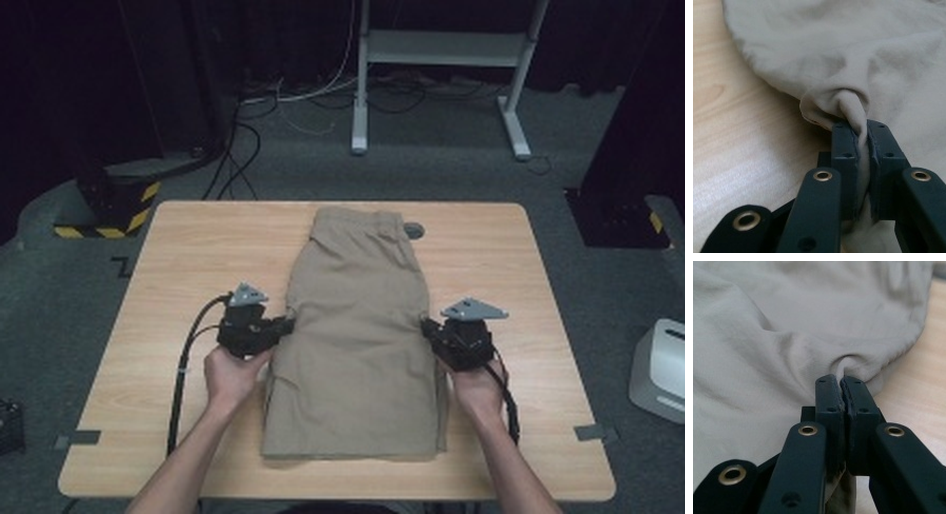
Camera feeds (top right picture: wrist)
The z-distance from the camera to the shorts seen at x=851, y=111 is 10 cm.
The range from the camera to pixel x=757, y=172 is 15 cm.
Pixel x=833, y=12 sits 20 cm from the camera.
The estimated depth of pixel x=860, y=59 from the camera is 14 cm.
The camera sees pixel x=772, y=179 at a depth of 15 cm.
